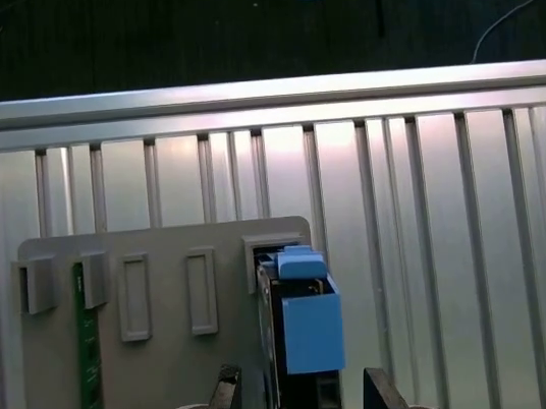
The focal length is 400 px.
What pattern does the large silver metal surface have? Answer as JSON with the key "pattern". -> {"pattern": "parallel ridges"}
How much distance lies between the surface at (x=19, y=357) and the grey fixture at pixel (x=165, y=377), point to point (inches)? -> 4.1 inches
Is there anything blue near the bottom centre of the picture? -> Yes, there is.
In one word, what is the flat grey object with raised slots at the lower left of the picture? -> Plate
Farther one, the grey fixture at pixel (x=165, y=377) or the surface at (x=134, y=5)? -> the surface at (x=134, y=5)
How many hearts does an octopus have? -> Three hearts
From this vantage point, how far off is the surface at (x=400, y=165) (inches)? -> 12.1 inches
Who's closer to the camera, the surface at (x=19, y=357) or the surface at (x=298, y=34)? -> the surface at (x=19, y=357)
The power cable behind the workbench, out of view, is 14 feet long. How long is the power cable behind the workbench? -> 14 feet
